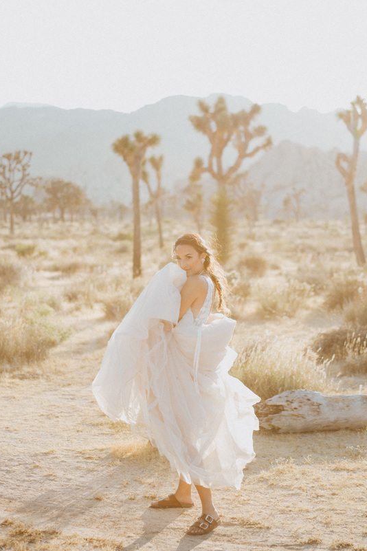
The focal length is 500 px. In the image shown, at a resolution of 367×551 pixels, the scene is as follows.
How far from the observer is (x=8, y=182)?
114ft

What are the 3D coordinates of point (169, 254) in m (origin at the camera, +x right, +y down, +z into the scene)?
(-0.63, -0.96, 22.51)

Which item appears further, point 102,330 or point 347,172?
point 347,172

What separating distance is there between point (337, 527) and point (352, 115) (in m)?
16.2

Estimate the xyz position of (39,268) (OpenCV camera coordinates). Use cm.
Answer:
(-513, -25, 1787)

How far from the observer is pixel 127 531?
10.9ft

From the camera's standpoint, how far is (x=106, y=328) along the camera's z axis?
31.3ft

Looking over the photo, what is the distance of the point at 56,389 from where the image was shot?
6.51 m

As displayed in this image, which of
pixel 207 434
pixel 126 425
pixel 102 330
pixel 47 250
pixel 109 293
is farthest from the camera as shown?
pixel 47 250

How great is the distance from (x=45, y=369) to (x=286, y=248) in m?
21.5

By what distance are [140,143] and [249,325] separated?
10128 millimetres

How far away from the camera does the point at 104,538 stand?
126 inches

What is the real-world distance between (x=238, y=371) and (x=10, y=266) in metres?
10.5

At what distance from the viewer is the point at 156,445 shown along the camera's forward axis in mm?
3308

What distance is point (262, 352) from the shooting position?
249 inches

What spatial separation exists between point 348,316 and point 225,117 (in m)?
14.0

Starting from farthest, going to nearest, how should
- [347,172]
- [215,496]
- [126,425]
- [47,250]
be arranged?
[47,250]
[347,172]
[126,425]
[215,496]

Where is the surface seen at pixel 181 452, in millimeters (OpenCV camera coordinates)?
(-15, 1111, 3189)

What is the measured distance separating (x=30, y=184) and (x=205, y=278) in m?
31.4

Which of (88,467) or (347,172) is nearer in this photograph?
(88,467)

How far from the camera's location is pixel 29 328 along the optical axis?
7664 millimetres

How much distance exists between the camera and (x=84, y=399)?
6143mm

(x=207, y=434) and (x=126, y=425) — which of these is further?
(x=126, y=425)
